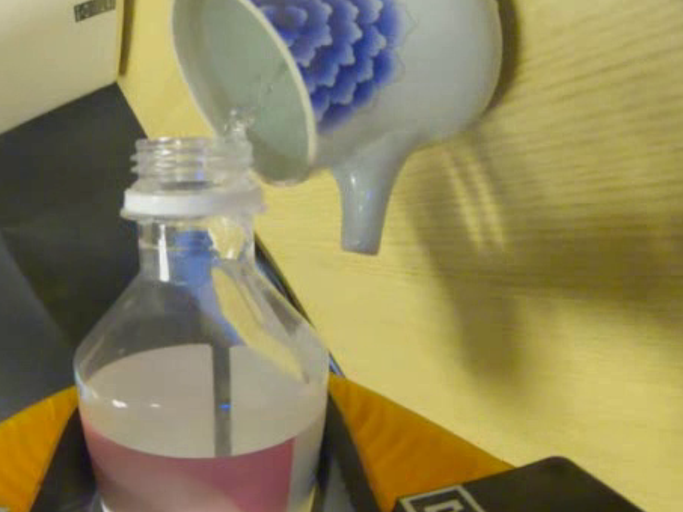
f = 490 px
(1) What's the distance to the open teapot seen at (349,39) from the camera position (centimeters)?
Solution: 8.4 centimeters
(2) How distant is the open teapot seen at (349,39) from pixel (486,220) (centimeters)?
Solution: 11.2 centimeters
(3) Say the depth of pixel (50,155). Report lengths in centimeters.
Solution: 43.6 centimeters
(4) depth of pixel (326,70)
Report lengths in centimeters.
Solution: 8.3 centimeters
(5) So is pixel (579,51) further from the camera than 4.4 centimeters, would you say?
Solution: yes
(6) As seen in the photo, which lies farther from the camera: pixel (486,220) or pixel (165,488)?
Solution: pixel (486,220)
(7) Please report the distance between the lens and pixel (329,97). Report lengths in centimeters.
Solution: 8.6 centimeters
